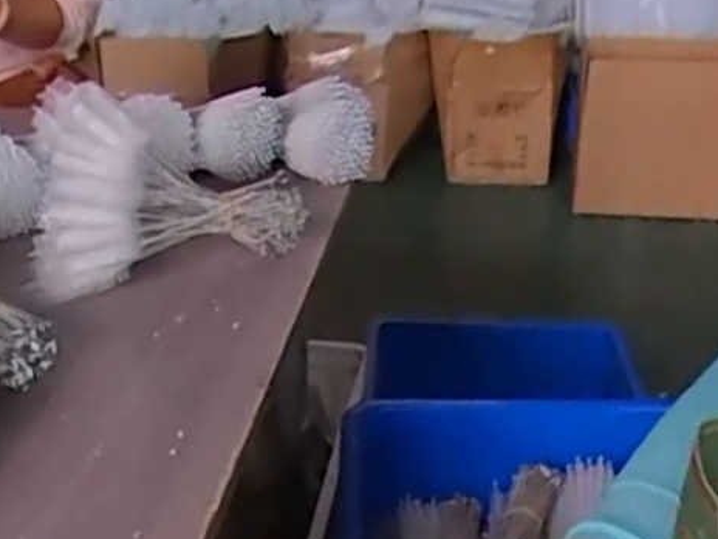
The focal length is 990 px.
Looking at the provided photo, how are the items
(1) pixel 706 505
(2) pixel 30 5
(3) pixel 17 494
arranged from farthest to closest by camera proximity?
(2) pixel 30 5 → (3) pixel 17 494 → (1) pixel 706 505

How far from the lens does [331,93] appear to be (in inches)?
39.59

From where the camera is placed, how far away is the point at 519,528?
871 mm

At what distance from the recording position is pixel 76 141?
701 millimetres

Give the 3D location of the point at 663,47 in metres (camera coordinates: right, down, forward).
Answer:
(0.768, -0.560, 2.486)

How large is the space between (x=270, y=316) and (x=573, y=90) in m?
2.165

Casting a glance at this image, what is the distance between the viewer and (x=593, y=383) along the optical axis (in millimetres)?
1553

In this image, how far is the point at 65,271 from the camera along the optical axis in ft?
2.279

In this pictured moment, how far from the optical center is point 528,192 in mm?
2613

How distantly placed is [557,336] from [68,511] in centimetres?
117.9

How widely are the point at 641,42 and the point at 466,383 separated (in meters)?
1.351

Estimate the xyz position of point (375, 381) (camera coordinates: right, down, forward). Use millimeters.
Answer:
(25, 175, 1535)

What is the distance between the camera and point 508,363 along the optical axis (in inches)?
61.27

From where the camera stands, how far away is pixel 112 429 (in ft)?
1.863

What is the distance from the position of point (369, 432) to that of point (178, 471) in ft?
1.347

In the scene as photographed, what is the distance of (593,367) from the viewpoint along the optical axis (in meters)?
1.554

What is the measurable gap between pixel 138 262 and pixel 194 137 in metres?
0.237

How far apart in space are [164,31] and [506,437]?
7.000 ft

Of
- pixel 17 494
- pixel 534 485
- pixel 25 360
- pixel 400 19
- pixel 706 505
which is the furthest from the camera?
pixel 400 19

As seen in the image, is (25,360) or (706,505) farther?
(25,360)

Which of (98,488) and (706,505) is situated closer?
(706,505)

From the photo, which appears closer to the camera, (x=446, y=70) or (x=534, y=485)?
(x=534, y=485)

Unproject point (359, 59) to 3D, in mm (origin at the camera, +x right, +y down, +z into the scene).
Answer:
(2, -556, 2615)
